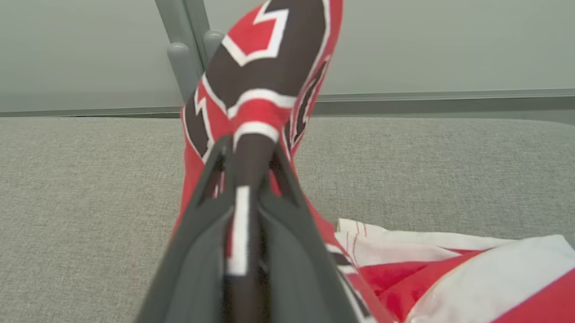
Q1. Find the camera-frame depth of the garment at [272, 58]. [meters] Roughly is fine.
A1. 0.10 meters

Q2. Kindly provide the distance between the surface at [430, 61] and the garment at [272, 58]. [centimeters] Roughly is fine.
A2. 61 centimeters

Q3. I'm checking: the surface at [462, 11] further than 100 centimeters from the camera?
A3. no

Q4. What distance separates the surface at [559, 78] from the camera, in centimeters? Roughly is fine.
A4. 68 centimeters

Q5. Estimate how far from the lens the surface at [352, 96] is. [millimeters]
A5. 715 millimeters

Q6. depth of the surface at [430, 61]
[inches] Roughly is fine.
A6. 26 inches

